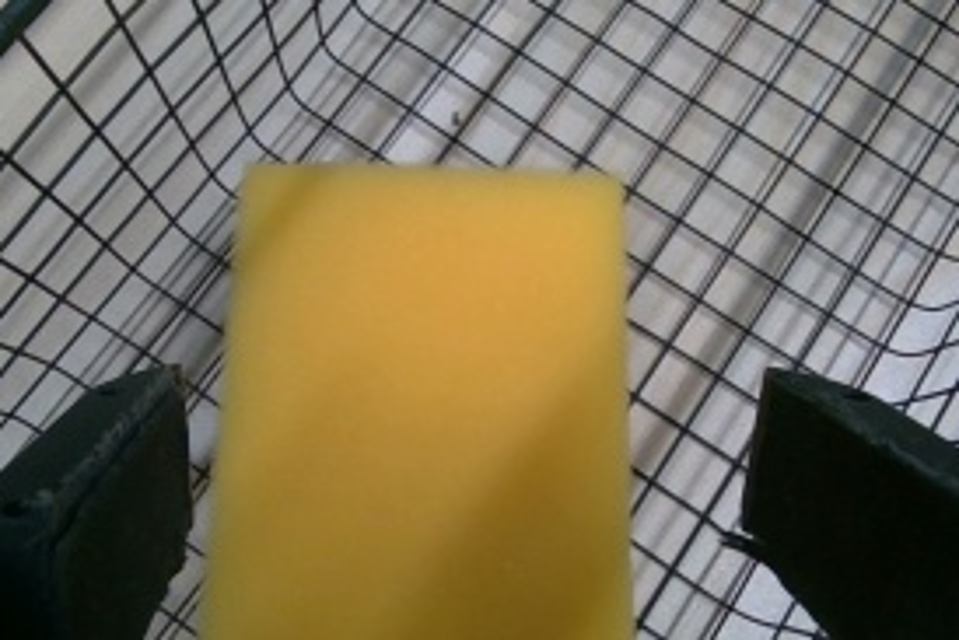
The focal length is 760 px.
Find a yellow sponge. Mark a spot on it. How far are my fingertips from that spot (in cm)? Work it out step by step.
Where the fingertips would meet: pixel (467, 411), depth: about 11.4 cm
Yellow sponge: pixel (421, 627), depth: about 11.8 cm
Forward = object depth - fingertip depth = 11.8 - 11.4 = 0.4 cm
Right of the fingertips: about -0.7 cm
Down from the fingertips: about 3.4 cm
Distance = sqrt(forward^2 + right^2 + down^2) = sqrt(0.4^2 + (-0.7)^2 + 3.4^2) = 3.5 cm
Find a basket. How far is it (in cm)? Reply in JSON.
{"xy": [852, 103], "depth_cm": 17.5}
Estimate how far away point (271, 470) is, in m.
0.123
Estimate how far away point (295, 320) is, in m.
0.130
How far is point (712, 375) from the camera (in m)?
0.163
